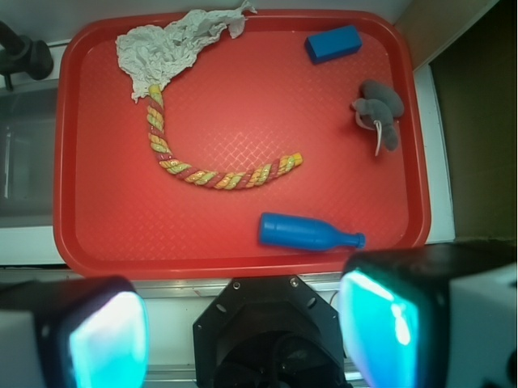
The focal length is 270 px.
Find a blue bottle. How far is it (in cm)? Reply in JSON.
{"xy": [307, 234], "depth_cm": 27.0}
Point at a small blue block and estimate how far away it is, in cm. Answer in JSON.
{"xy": [332, 43], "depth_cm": 31.3}
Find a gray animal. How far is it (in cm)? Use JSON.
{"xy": [381, 110], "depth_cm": 29.0}
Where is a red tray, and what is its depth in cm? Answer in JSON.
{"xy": [242, 258], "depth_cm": 28.9}
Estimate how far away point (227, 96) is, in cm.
31.2
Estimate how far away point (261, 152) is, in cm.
30.5
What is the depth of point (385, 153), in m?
0.311
